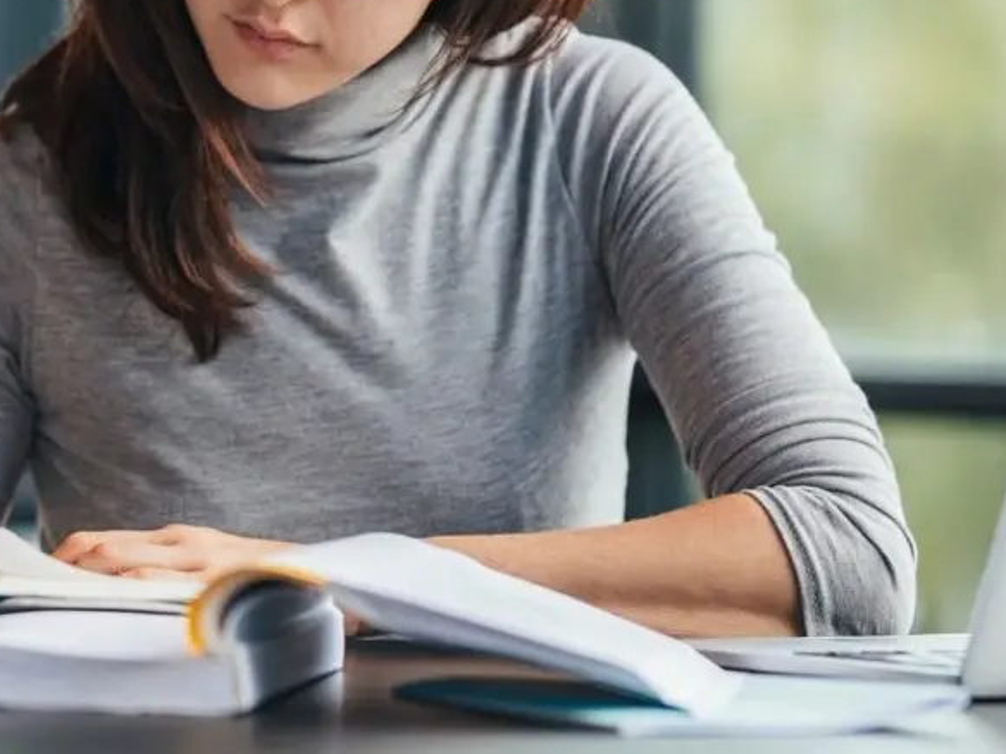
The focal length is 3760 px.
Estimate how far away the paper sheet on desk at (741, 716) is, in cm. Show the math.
Endpoints: (400, 698), (967, 698)
True size ≈ 18.8 cm
Apparent size = 967 - 400 = 567 px
Distance from the camera = focal length · true size / apparent size = 3760 · 18.8 / 567 = 124.7 cm
